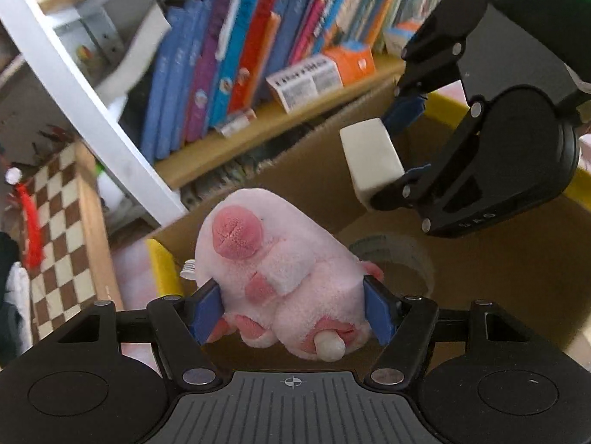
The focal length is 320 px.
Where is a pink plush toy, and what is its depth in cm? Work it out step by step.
Pixel: (289, 283)
Edges: (195, 257), (362, 288)
Apparent span = sqrt((362 - 195)^2 + (288 - 257)^2) = 170 px
True span: about 7.5 cm
Distance = focal length * true span / apparent span = 320 * 7.5 / 170 = 14.1 cm
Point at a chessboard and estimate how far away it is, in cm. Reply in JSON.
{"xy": [74, 275], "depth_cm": 29.2}
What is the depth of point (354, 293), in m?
0.133
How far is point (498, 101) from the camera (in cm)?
10.6
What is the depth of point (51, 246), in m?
0.311
